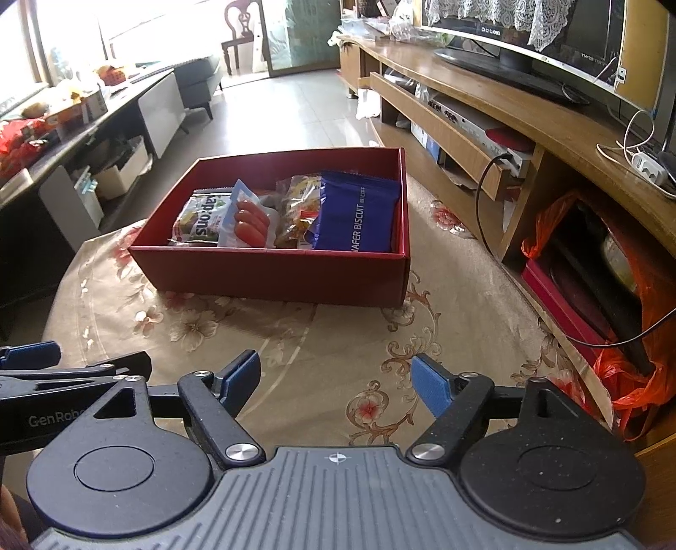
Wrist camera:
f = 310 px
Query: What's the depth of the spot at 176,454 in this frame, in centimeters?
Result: 5.2 cm
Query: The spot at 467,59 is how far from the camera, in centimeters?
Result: 58.1 cm
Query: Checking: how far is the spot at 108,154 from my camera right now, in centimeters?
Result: 76.6 cm
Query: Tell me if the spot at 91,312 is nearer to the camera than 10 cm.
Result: No
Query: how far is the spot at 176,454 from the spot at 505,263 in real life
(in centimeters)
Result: 55.2 cm
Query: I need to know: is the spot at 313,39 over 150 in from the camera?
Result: No
